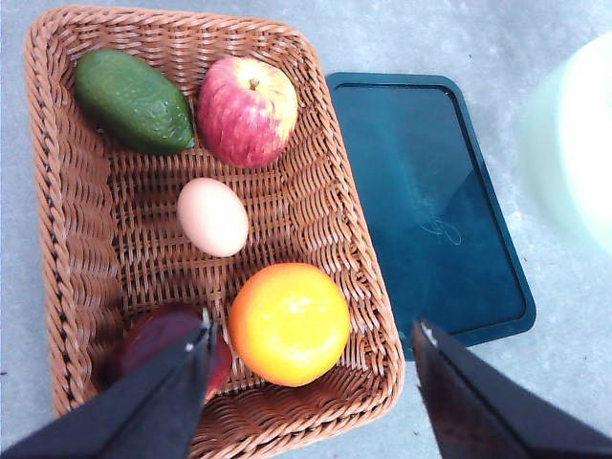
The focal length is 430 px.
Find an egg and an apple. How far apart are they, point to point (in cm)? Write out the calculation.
Egg: at (212, 217), depth ≈ 28.5 cm
Apple: at (248, 111), depth ≈ 28.6 cm
Offset in the image plane ≈ 7.4 cm
Depth offset = 28.6 - 28.5 = 0.1 cm
Total distance = sqrt(offset in the image plane^2 + depth offset^2) = sqrt(7.4^2 + 0.1^2) = 7.4 cm
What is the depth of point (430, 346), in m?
0.11
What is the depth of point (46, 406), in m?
0.27
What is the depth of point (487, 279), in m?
0.41
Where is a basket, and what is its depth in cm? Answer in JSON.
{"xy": [59, 239], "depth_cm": 23.7}
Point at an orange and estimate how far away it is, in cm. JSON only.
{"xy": [288, 323], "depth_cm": 26.1}
